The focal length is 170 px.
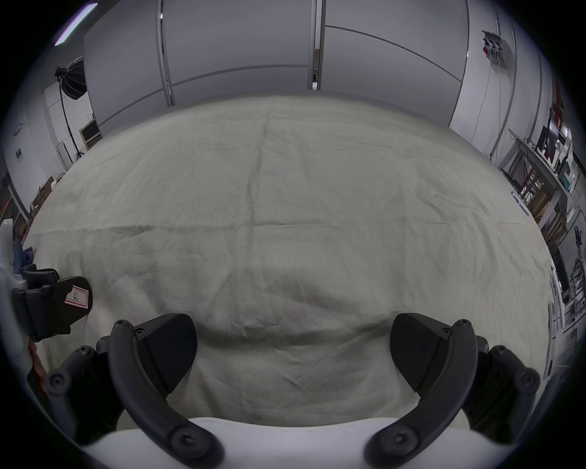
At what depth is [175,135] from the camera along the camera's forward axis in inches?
10.72

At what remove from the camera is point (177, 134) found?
0.274 meters

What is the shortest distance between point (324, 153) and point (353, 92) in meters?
1.092

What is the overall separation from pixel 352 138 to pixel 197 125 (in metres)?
0.320

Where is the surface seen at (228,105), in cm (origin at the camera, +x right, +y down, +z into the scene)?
(-17.6, -35.1, 36.6)

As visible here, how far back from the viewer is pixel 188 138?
0.256m

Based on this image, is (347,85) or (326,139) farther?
(347,85)

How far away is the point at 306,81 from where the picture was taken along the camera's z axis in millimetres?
816

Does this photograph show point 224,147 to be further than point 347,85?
No

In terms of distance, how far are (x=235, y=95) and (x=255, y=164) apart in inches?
21.13

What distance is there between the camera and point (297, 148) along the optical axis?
221 mm

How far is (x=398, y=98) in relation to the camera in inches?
32.28

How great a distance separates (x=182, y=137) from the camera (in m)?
0.261

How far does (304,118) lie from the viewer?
0.962 ft

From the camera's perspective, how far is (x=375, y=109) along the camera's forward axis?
397 mm

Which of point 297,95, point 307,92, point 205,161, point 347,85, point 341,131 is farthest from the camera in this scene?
point 347,85

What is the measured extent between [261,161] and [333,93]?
1.972 ft

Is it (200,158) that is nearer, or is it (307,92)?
(200,158)

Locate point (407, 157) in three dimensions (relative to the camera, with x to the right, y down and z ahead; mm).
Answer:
(197, -133, 236)

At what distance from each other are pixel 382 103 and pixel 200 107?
69.8 cm

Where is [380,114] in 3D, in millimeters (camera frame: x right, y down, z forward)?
(245, -340, 371)

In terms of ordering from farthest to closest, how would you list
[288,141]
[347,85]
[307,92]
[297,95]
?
[347,85] → [307,92] → [297,95] → [288,141]

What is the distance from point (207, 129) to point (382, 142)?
0.329 metres
